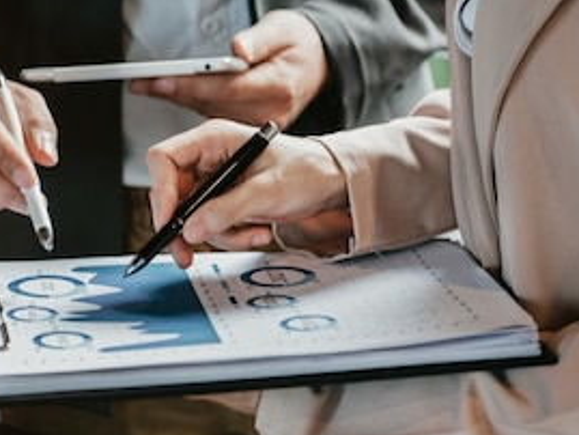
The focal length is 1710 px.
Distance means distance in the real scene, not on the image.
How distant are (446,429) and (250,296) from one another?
0.19 m

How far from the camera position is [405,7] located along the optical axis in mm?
1813

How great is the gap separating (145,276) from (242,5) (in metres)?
0.68

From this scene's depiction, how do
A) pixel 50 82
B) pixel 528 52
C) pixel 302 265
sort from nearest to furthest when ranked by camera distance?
pixel 528 52
pixel 302 265
pixel 50 82

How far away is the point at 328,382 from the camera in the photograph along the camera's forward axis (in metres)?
1.02

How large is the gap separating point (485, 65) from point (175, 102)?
0.74 metres

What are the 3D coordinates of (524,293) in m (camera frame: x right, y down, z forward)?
(0.15, 0.05, 1.10)

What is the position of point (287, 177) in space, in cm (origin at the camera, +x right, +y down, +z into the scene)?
(0, -3, 126)

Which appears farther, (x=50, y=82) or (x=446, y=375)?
(x=50, y=82)

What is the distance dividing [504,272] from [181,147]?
0.28m

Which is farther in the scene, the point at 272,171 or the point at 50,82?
the point at 50,82

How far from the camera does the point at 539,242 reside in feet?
3.53

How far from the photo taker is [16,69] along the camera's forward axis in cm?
192

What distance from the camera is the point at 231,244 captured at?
1.29 meters

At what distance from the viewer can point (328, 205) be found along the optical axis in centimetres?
130

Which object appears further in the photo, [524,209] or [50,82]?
[50,82]

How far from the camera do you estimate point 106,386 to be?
996 mm

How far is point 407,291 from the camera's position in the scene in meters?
1.16

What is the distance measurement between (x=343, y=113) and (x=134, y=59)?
25cm

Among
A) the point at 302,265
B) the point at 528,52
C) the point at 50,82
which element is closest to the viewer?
the point at 528,52

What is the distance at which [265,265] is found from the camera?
4.06 ft

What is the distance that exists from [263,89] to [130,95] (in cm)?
20

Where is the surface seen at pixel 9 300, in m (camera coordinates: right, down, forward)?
(-0.18, 0.05, 1.12)
